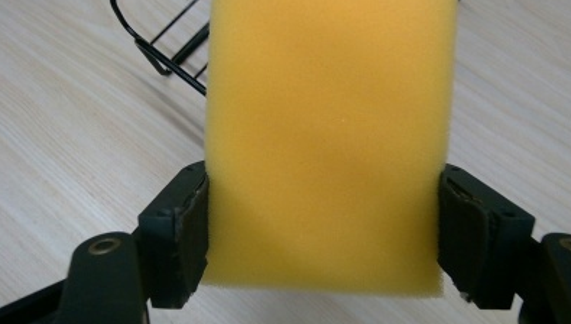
Depth of the yellow-orange sponge at pixel [330, 132] from the viewer in cm? Digits only. 8.8
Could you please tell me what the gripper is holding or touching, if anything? The gripper is holding a yellow-orange sponge between its two black fingers.
In terms of distance from the camera, does point [172, 210] exceed point [233, 219]? no
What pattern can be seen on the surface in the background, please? The surface has a pale, streaky wood-grain pattern.
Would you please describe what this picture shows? A black two-fingered gripper grasps a yellow-orange sponge above a light wood-grain surface, with part of a black wire rack visible behind it at the upper left.
